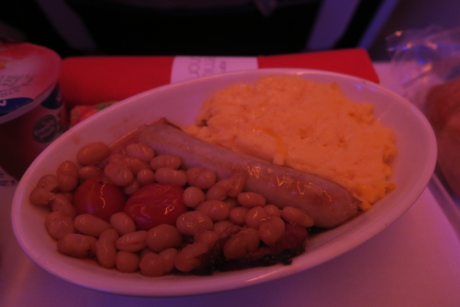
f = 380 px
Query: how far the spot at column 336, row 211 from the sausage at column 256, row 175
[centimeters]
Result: The 3D distance between the spot at column 336, row 211 and the sausage at column 256, row 175 comes to 3.5 centimeters.
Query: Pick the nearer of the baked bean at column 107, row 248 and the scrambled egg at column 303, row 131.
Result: In the depth comparison of the baked bean at column 107, row 248 and the scrambled egg at column 303, row 131, the closer one is the baked bean.
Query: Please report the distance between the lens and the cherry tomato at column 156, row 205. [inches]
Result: The camera sees the cherry tomato at column 156, row 205 at a depth of 6.2 inches.
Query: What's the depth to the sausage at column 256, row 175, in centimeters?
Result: Along the camera's viewing axis, the sausage at column 256, row 175 is 16.1 centimeters out.
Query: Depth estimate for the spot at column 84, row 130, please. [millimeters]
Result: The spot at column 84, row 130 lies at roughly 185 millimeters from the camera.
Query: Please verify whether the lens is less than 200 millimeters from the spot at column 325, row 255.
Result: yes
